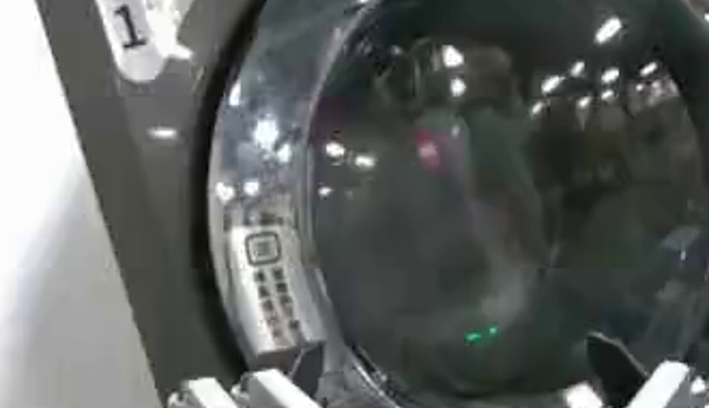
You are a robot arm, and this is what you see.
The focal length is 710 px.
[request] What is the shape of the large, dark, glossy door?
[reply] The door is round.
[request] Distance of the dryer door at (516, 153) from the lens in m?
[reply] 0.619 metres
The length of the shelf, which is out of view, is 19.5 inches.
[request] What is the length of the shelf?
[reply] 19.5 inches
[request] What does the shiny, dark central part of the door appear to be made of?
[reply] It appears to be made of glass or clear plastic.
[request] Looking at this photo, is pixel (271, 123) farther from the camera than pixel (71, 168)? Yes or no?
[reply] no
[request] depth of pixel (166, 168)
[m]
[reply] 0.536 metres
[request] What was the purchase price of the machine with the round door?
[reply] The price of the machine cannot be determined from the photo.
[request] Range to pixel (690, 20) in m?
[reply] 0.577 metres
